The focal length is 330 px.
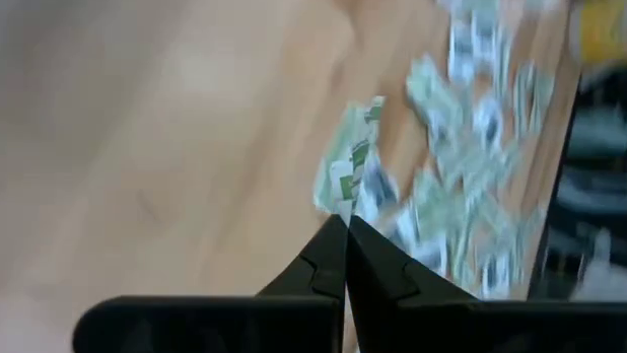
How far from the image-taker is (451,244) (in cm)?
34.6

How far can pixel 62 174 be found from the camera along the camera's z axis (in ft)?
0.497

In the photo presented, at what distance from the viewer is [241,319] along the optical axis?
1.34 inches

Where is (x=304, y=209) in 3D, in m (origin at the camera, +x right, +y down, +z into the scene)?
(-0.006, 0.023, 0.233)

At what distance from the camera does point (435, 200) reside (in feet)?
1.060

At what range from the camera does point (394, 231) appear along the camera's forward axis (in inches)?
11.39

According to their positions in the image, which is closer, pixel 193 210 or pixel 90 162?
pixel 90 162

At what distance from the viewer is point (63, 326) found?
0.505 feet

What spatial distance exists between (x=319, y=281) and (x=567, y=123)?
0.637m

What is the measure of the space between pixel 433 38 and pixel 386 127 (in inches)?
4.30

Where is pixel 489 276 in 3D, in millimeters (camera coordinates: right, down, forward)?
(218, 124, 401)

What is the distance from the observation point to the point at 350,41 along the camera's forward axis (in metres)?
0.250

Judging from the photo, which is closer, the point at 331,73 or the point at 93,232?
the point at 93,232

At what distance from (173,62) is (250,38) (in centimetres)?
5.0

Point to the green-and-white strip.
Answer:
(345,195)

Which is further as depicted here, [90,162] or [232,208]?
[232,208]

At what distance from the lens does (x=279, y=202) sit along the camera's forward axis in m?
0.221

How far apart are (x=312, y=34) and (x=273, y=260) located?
158mm
